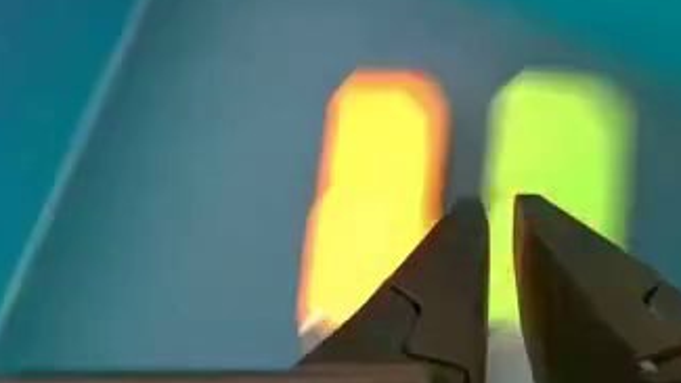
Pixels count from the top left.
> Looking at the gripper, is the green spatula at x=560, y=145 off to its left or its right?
right
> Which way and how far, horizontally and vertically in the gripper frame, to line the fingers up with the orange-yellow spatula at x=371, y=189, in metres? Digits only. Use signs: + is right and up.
-0.024, -0.022
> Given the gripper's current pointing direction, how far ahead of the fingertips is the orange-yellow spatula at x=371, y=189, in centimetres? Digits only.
5.3
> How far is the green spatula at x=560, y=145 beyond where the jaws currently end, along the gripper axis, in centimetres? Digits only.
5.8
